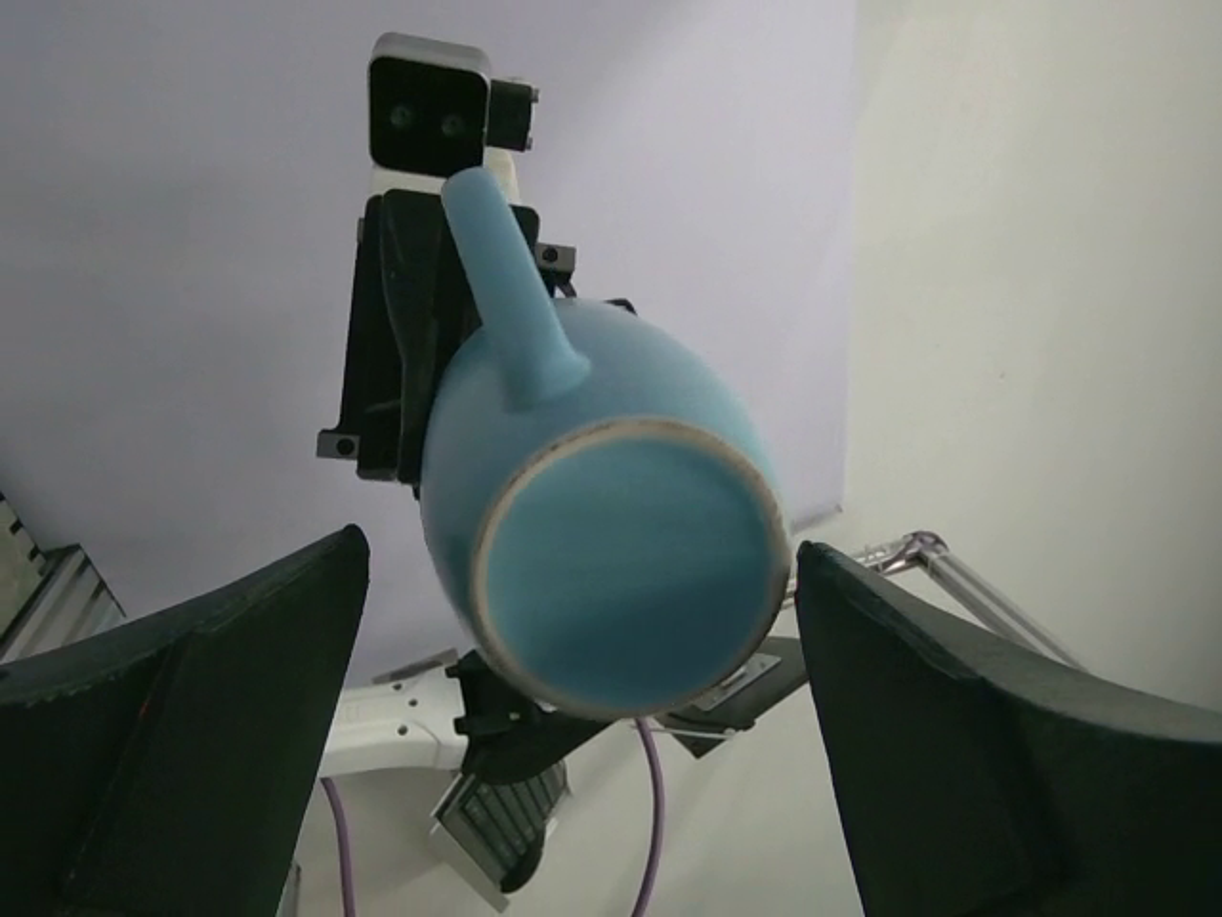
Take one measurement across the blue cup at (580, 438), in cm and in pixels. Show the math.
True span ≈ 6.8 cm
Opposite edges: (446, 591), (668, 339)
Span in pixels = sqrt((668 - 446)^2 + (591 - 339)^2) = 336 px
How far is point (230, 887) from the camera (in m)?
0.098
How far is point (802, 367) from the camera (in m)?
0.903
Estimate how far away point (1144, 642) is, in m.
1.388
